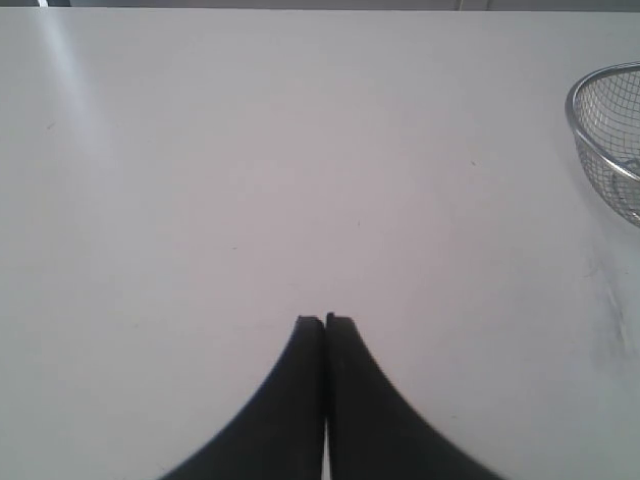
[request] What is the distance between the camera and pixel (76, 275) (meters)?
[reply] 0.315m.
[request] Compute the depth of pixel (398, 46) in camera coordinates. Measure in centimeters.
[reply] 57.5cm.
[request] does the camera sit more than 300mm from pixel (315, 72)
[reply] Yep.
